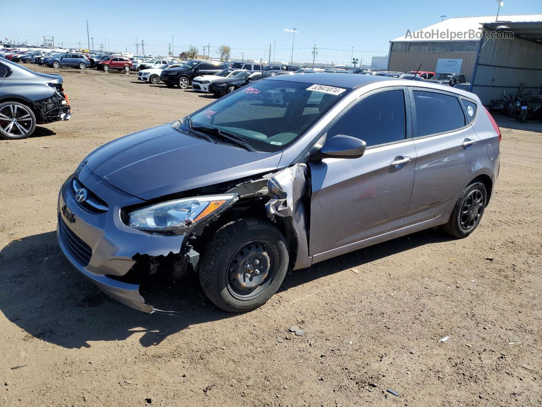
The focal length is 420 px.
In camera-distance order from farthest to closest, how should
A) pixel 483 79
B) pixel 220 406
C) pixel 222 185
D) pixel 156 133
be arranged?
1. pixel 483 79
2. pixel 156 133
3. pixel 222 185
4. pixel 220 406

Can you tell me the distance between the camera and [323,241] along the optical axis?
346 centimetres

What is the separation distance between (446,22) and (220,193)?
53.3m

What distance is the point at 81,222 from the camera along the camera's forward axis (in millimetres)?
2900

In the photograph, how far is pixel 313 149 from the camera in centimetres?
329

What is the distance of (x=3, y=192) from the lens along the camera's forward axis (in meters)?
5.39

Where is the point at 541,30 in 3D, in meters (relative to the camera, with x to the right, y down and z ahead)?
(13.64, -8.70, 21.00)

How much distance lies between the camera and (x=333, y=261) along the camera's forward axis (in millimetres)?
4223

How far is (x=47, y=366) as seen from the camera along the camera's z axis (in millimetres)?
2580

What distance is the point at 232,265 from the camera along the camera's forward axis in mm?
3021

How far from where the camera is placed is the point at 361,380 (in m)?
2.64

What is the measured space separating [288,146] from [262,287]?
1124 millimetres

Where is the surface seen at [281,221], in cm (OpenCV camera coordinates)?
(8, 14, 323)

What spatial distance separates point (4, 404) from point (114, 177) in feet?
5.00

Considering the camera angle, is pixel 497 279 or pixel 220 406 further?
pixel 497 279

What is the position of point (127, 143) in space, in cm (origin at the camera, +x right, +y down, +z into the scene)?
(-127, -54, 370)

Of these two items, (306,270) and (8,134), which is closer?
(306,270)

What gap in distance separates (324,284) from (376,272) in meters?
0.61

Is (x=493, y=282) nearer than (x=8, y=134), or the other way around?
(x=493, y=282)

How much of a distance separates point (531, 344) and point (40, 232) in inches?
179

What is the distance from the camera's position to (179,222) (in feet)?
8.97

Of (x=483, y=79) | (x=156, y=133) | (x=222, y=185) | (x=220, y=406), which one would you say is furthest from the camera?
(x=483, y=79)

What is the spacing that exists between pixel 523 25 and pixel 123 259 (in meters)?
23.8
